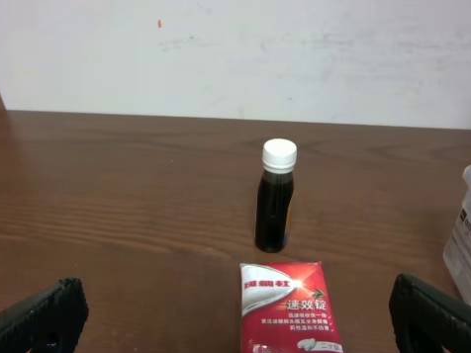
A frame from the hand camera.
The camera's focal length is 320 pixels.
Checking the white cap against the red packet, the farther from the camera turns out to be the white cap.
To fit around the white cap, the fingers should spread 1.1 inches.
